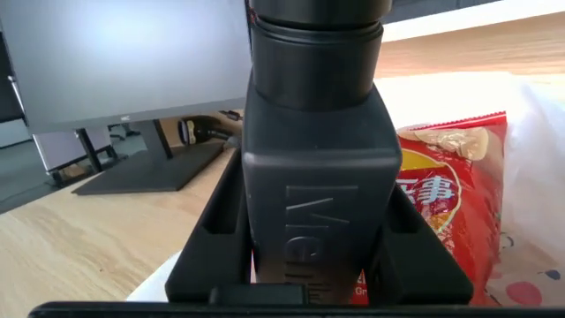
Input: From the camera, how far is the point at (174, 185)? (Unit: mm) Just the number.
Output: 456
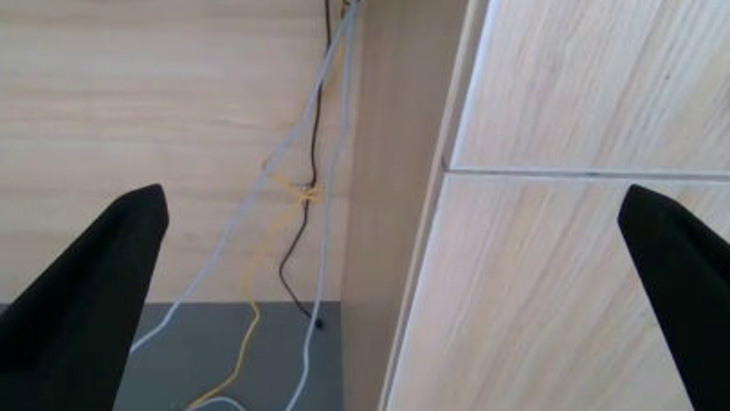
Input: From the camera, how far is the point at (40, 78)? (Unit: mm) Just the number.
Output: 855
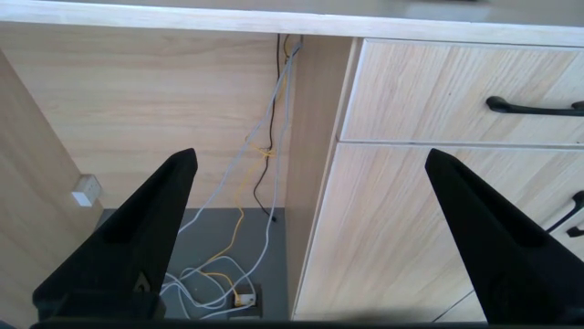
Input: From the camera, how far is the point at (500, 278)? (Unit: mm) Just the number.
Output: 86
